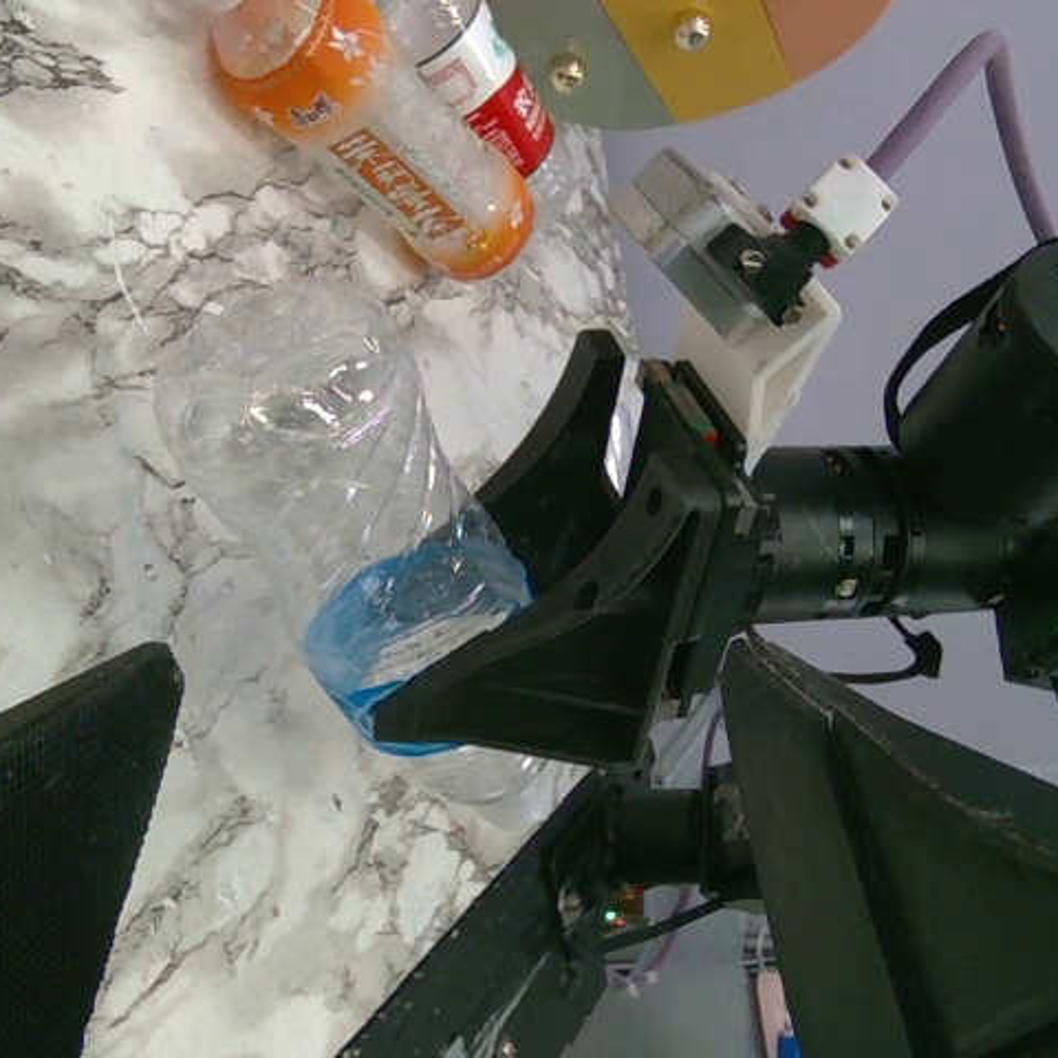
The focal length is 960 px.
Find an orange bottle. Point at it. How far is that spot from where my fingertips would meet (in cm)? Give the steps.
Where the fingertips would meet: pixel (446, 660), depth ≈ 14.9 cm
Orange bottle: pixel (318, 78), depth ≈ 36.3 cm
Forward = object depth − fingertip depth = 36.3 − 14.9 = 21.4 cm
Right of the fingertips ≈ -6.0 cm
Down from the fingertips ≈ -19.5 cm
Total distance = √(forward² + right² + down²) = √(21.4² + (-6.0)² + (-19.5)²) = 29.6 cm
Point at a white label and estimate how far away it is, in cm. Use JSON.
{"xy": [468, 71], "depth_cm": 47.7}
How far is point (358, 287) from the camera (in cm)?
46.0
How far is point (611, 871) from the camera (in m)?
0.607
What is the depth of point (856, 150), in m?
0.770
